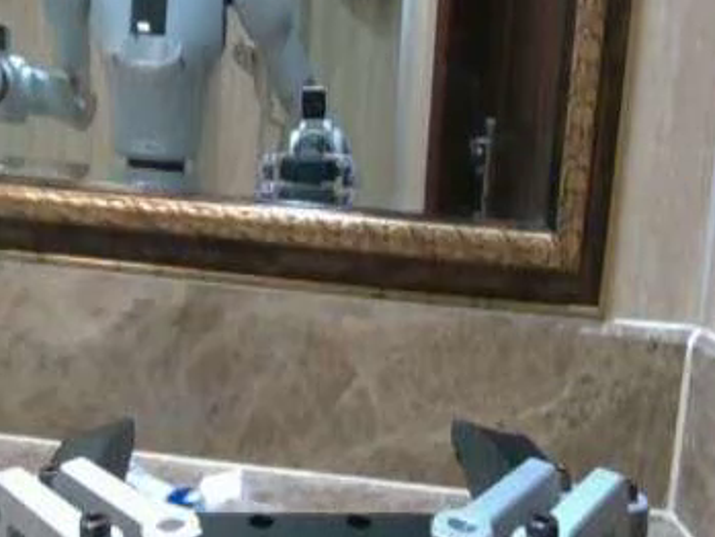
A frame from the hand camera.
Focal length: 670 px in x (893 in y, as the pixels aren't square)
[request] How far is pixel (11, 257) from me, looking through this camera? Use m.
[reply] Maybe 0.55 m.
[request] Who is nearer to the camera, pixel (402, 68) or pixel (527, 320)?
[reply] The closer one is pixel (527, 320).
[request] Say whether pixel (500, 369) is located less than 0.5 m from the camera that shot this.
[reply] No
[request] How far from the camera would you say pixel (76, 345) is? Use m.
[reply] Roughly 0.57 m.
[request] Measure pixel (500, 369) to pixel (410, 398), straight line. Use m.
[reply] It's about 0.08 m.
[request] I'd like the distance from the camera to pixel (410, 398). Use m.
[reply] Its depth is about 0.60 m.
